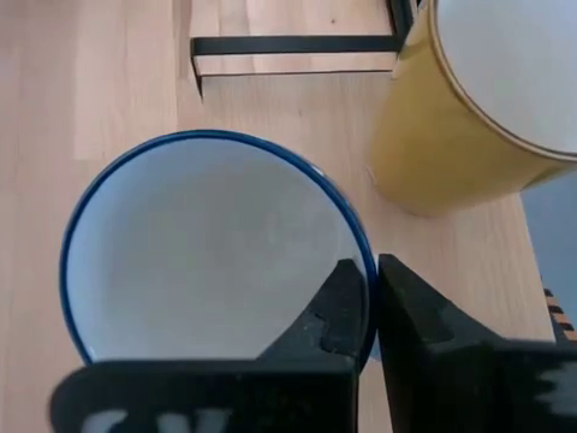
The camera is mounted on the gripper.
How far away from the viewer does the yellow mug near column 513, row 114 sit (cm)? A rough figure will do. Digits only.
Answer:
13
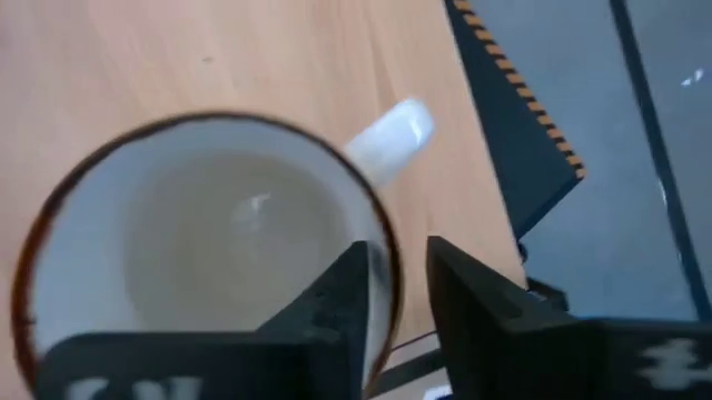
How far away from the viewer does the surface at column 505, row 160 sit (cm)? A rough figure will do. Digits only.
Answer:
133
